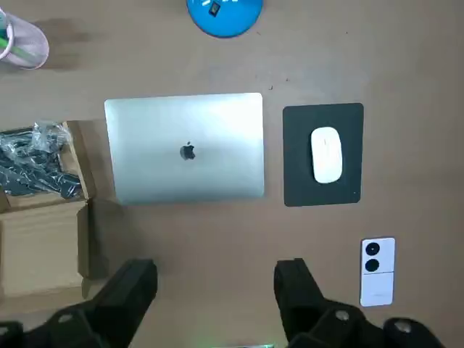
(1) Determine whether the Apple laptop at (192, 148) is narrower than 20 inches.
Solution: Yes
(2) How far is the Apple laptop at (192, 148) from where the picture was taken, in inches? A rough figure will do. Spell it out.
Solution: Twenty-two inches
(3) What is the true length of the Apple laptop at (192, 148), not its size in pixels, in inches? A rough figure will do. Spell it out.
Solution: Twelve inches
